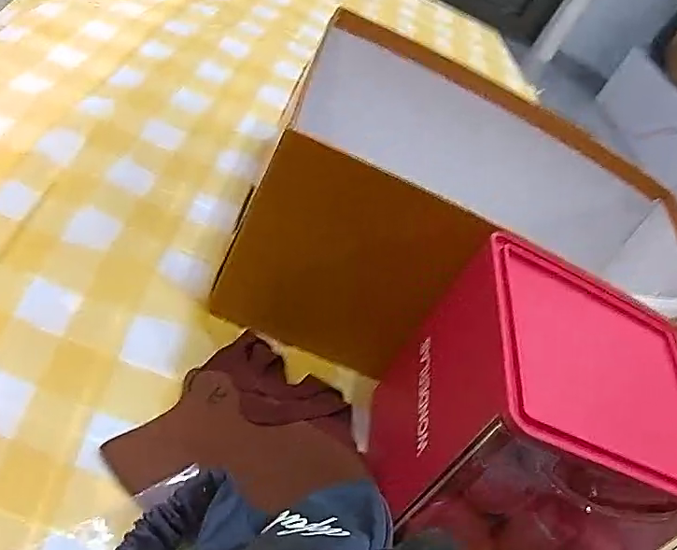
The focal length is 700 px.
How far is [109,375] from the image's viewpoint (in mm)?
300

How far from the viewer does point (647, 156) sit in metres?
2.298

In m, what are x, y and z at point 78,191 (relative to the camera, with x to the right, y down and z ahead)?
(-0.147, -0.051, 0.379)

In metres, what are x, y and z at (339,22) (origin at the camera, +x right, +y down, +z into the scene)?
(-0.001, -0.175, 0.459)

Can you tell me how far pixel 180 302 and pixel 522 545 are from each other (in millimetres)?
204

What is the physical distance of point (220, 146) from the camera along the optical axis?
47.5cm

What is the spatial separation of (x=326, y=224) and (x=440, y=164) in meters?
0.226

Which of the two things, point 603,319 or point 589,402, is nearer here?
point 589,402

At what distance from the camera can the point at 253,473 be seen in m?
0.285

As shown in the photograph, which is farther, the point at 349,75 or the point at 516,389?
the point at 349,75

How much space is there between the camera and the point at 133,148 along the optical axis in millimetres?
432

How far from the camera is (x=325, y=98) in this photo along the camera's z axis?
1.618 feet

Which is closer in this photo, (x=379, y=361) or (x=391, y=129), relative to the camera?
(x=379, y=361)

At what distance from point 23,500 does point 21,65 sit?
34.1 cm

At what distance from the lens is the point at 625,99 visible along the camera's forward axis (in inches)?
99.54

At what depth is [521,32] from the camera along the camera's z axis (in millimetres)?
2818

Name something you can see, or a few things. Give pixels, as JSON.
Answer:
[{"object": "navy cloth", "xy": [289, 527]}]
